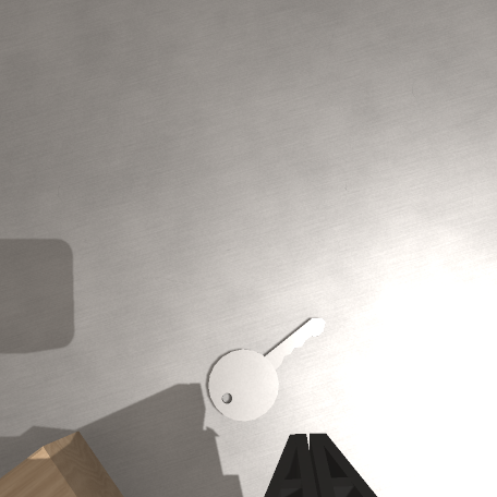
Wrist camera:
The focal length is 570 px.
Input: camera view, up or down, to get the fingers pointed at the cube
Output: down
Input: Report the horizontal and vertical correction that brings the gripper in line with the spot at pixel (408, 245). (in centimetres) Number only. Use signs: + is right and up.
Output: [+5.0, +1.7]
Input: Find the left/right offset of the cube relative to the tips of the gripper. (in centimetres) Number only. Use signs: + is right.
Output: -7.6
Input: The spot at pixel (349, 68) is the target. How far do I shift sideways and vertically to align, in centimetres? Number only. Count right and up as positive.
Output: [+2.9, +8.6]
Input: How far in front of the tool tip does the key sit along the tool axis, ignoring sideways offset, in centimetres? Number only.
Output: 8.3
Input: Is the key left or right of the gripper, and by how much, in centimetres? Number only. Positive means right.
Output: -1.2
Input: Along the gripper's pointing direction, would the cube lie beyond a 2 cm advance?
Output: yes
